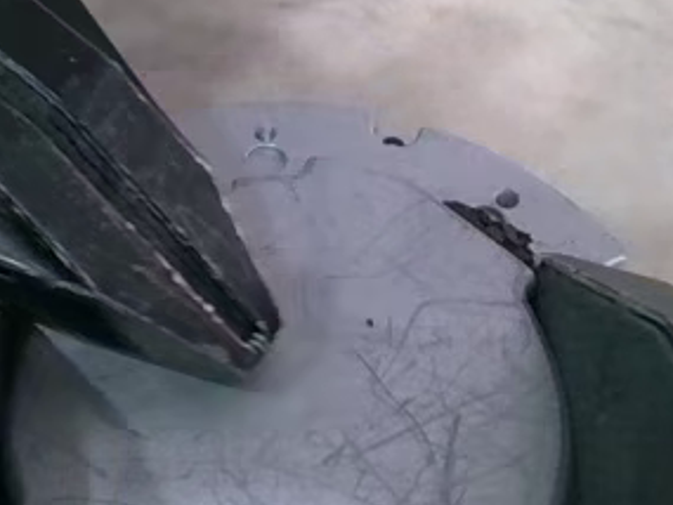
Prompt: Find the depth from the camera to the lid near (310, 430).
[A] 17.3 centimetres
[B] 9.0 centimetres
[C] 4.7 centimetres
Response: B

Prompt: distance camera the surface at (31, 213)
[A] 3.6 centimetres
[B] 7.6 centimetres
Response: B

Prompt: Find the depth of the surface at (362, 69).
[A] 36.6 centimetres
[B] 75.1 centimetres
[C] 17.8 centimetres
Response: C

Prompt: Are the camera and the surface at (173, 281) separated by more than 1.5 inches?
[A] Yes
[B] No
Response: A

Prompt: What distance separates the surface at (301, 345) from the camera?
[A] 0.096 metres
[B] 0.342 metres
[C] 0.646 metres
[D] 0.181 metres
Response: A

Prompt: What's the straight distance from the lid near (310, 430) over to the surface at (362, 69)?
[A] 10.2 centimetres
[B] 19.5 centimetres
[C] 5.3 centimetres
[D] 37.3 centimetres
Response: A

